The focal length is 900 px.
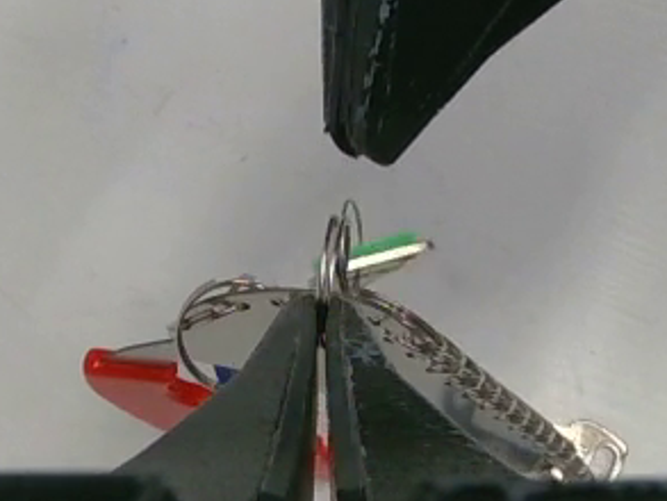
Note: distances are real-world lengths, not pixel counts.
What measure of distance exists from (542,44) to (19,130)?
21.0cm

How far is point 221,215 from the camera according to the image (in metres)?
0.33

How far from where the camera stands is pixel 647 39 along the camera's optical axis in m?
0.34

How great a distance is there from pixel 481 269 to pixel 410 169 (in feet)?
0.15

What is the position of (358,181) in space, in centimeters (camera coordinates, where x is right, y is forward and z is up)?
(0.9, 33.1, 2.6)

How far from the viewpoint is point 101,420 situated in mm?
304

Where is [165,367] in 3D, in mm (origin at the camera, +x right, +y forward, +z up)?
(-36, 191, -25)

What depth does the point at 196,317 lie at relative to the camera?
161mm

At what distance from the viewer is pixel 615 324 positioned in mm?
302

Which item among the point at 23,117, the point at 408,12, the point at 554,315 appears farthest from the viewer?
the point at 23,117

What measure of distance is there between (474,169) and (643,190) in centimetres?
6.0

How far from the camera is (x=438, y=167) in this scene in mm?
331

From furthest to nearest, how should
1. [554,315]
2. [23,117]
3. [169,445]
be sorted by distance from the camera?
[23,117] → [554,315] → [169,445]

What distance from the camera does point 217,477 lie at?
0.08 meters

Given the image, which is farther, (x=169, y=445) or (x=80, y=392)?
(x=80, y=392)

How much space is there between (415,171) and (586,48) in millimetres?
85

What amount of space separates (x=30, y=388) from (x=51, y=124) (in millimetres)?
107

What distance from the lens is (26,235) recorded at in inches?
13.18

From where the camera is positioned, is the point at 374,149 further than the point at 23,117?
No

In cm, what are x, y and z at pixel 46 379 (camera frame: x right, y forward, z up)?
(-10.0, 31.1, -4.4)

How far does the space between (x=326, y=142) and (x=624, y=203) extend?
111 mm

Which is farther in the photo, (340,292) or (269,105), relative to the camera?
(269,105)

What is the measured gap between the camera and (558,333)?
0.993 feet
